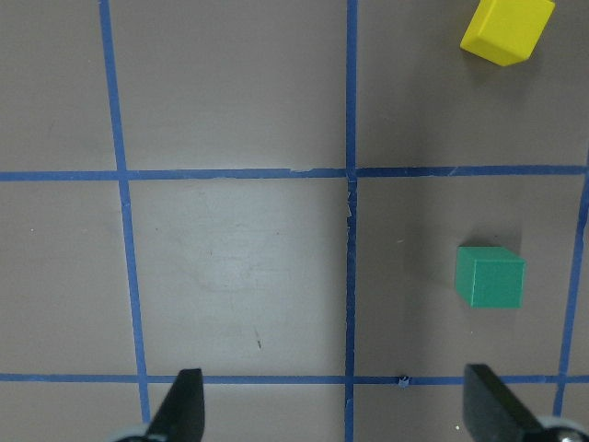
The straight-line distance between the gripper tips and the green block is 30.0 centimeters.
